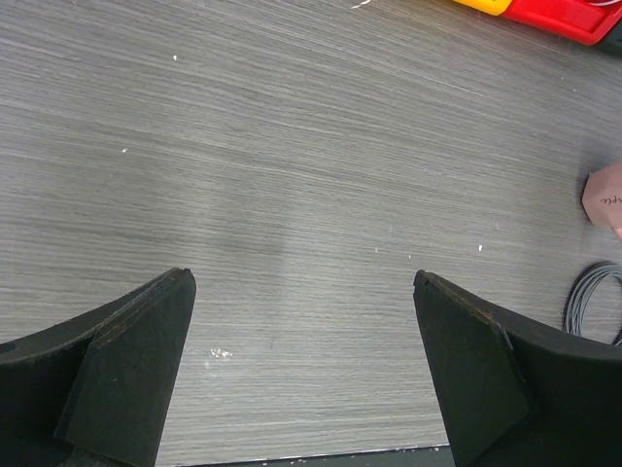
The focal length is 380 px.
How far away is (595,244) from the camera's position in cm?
42.0

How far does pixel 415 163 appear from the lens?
0.33 metres

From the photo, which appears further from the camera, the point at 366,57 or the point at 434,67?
the point at 434,67

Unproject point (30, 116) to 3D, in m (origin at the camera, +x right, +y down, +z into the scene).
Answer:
(-0.172, -0.073, 0.231)

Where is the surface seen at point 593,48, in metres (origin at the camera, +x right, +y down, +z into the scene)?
(0.302, -0.201, 0.405)

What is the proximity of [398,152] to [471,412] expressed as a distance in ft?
0.84

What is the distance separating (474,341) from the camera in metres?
0.10

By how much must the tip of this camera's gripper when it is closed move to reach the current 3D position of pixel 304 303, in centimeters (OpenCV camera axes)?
(-0.2, 3.5, 15.0)

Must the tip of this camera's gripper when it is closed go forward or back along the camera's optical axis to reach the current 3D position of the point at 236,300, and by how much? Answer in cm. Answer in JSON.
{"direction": "forward", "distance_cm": 13.2}

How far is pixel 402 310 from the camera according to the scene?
333 mm

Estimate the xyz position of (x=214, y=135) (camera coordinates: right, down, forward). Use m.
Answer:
(-0.069, -0.071, 0.271)

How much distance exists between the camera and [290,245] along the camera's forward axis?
0.29 meters

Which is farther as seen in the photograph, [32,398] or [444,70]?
[444,70]

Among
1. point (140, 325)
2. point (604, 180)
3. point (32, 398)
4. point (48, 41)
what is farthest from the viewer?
point (604, 180)

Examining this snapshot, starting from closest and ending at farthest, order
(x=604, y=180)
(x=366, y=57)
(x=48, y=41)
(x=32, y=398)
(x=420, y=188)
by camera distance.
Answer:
(x=32, y=398)
(x=48, y=41)
(x=366, y=57)
(x=420, y=188)
(x=604, y=180)

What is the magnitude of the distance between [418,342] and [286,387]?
0.410 ft

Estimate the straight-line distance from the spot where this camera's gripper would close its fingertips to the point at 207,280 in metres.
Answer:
0.14

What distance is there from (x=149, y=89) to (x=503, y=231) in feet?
1.09

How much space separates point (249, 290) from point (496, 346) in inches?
8.54

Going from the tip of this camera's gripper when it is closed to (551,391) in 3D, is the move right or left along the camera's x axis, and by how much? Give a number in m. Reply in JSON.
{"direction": "right", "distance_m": 0.046}

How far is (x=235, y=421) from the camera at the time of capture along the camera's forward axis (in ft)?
0.93

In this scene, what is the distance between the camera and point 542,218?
1.276 feet

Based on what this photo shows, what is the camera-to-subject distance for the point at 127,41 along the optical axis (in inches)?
9.78

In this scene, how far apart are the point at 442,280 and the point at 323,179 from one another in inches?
7.32

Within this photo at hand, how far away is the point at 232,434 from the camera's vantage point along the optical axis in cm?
28.3
